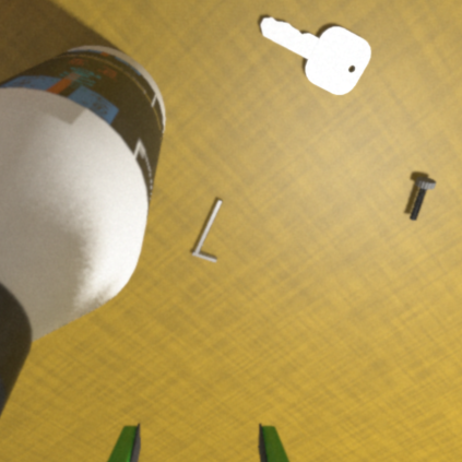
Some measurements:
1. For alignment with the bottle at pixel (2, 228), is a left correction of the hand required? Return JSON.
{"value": true}
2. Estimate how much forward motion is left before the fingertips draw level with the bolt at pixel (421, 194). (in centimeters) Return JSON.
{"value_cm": 9.5}
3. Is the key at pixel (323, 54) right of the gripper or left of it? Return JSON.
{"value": "right"}
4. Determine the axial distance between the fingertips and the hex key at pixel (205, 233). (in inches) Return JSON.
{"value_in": 3.9}
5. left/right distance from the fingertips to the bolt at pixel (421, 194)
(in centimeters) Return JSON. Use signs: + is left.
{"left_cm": -11.5}
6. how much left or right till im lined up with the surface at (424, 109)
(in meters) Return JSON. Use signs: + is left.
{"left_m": -0.109}
